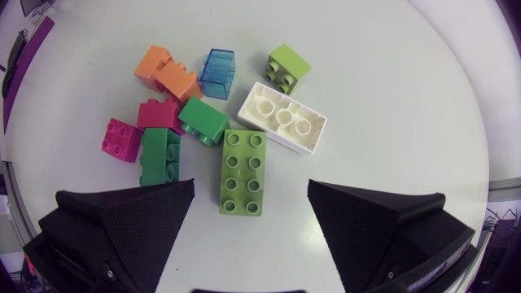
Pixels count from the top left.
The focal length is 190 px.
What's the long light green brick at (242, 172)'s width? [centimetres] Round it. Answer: roughly 3 cm
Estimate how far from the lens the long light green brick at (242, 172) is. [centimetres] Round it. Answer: roughly 13 cm
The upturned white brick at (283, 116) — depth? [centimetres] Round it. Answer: roughly 14 cm
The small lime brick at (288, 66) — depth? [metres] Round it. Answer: roughly 0.14 m
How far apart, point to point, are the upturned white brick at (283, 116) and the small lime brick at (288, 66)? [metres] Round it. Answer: roughly 0.04 m
